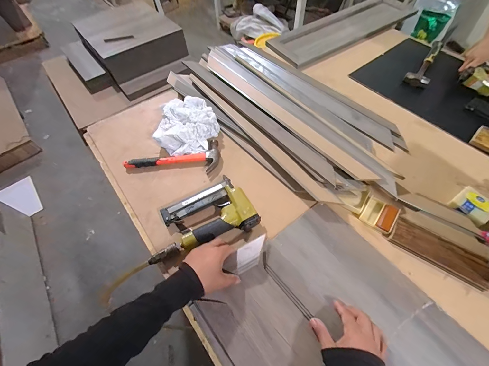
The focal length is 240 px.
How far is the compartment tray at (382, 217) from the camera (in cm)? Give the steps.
Endpoints: (363, 207), (395, 222)
True span ≈ 8.2 cm
Span in the image = √((395 − 363)² + (222 − 207)²) = 35 px
Depth = focal length × true span ÷ span in the image = 240 × 8.2 ÷ 35 = 56.2 cm
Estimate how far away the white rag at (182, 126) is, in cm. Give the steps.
Endpoints: (153, 133), (219, 133)
True span ≈ 19.1 cm
Span in the image = 219 − 153 = 66 px
Depth = focal length × true span ÷ span in the image = 240 × 19.1 ÷ 66 = 69.5 cm
